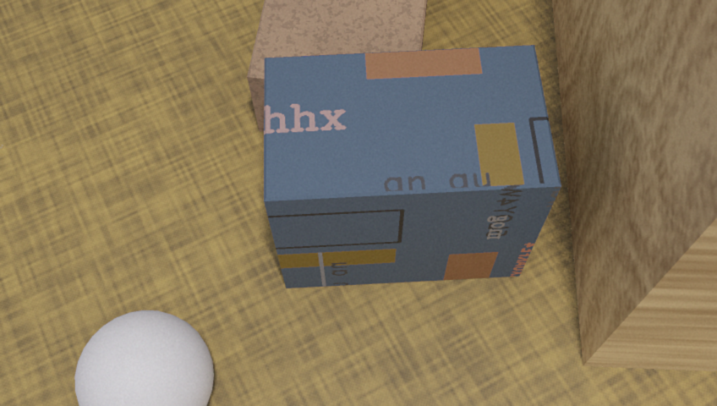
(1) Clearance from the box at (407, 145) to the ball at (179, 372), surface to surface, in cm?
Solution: 3 cm
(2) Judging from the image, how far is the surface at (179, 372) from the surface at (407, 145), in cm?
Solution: 10 cm
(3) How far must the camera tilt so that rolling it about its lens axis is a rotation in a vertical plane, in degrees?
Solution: 63 deg
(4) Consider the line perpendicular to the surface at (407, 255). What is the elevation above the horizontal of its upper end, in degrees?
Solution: 0 deg
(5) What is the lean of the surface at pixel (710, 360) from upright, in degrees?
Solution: 0 deg
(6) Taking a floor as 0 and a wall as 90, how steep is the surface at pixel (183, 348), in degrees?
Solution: 48 deg
